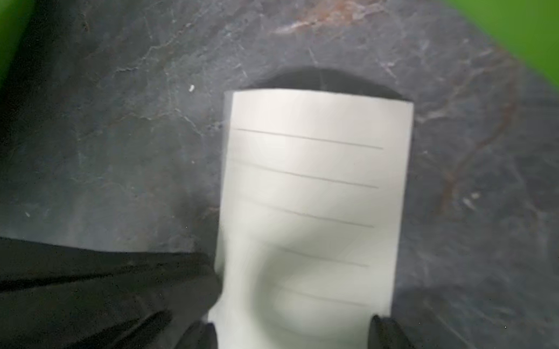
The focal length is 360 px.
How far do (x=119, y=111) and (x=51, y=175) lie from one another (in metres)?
0.071

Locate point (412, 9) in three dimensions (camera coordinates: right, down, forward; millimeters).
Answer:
(37, -43, 95)

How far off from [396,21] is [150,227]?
0.404ft

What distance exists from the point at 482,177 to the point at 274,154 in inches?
2.44

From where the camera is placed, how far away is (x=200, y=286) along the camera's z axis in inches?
4.87

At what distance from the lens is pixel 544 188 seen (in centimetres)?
8.0

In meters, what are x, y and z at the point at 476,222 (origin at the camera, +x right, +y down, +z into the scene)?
(0.048, 0.010, 0.088)

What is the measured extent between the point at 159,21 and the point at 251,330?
4.91 inches

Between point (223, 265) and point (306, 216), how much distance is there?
39 millimetres

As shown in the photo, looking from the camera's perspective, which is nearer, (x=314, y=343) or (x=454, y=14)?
(x=454, y=14)

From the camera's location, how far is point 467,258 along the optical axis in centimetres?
8.9

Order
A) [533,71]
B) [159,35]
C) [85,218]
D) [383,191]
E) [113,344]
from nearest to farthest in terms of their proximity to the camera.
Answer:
[533,71] < [383,191] < [113,344] < [159,35] < [85,218]

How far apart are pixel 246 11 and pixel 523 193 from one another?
0.102 m

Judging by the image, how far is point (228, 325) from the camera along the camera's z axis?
0.430ft

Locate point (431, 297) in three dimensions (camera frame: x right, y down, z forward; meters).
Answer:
(0.039, 0.028, 0.094)

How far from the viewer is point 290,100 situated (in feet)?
0.387

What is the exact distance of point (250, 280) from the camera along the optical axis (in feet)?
0.412

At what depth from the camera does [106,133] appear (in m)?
0.179

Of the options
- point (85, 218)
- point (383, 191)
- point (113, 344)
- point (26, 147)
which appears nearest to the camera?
point (383, 191)

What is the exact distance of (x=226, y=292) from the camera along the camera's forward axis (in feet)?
0.432

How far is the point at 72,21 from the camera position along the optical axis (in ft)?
0.663

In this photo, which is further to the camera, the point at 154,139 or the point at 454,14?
the point at 154,139

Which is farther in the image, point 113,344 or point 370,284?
point 113,344
